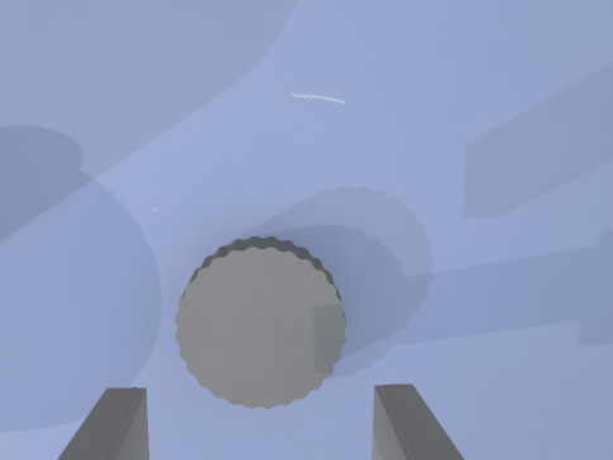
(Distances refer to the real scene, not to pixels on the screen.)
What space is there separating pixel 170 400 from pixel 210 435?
18mm

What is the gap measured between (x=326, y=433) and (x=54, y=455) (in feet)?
0.308

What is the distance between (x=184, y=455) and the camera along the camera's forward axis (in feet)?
0.616

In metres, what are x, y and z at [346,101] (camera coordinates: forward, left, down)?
(0.167, -0.012, -0.039)

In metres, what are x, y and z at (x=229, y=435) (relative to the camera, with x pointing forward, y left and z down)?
(0.187, 0.027, 0.070)

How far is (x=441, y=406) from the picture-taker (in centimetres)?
18.9

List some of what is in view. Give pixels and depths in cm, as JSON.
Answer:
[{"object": "cap", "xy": [261, 322], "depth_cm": 16.4}]

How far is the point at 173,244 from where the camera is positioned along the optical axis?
0.566 ft

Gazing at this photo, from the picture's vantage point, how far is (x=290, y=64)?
0.164 meters

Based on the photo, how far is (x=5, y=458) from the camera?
184mm

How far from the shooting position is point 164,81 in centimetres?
16.2

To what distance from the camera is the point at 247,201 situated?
0.171 metres

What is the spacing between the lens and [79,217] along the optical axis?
16.9cm

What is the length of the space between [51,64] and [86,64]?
0.40 inches

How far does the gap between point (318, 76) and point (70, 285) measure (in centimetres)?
10.2
